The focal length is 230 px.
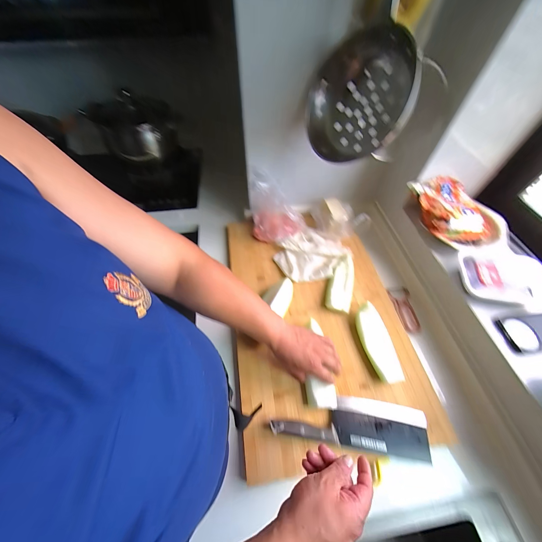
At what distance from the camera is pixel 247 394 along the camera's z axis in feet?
1.496

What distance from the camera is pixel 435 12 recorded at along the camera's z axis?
15.64 inches

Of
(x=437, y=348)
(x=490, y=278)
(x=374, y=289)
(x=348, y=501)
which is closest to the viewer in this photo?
(x=348, y=501)

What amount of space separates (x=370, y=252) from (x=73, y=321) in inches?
28.74

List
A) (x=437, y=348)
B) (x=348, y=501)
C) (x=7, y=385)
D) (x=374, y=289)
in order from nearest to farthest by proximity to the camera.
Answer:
(x=7, y=385), (x=348, y=501), (x=374, y=289), (x=437, y=348)

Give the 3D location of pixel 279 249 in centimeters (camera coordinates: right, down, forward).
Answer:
(2.4, -6.1, 67.0)

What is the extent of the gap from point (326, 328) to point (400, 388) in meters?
0.191

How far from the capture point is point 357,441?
16.71 inches

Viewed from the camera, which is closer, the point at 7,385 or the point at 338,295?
the point at 7,385

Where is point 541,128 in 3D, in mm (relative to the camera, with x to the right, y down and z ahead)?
(601, -317, 515)

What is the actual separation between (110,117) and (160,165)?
0.177 meters

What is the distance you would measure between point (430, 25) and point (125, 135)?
0.800 meters

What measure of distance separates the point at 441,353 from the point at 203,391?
721 millimetres

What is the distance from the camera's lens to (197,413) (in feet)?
0.821

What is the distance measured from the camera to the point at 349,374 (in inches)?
19.95

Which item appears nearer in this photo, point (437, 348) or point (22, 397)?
point (22, 397)

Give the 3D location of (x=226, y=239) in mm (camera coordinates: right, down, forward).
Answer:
(-149, -103, 768)

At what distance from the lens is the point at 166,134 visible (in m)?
0.755

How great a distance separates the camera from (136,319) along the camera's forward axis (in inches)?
7.82

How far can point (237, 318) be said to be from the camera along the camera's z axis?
0.383m

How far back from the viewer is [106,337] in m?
0.174

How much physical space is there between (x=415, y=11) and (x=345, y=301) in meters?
0.575

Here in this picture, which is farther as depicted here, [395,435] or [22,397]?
[395,435]
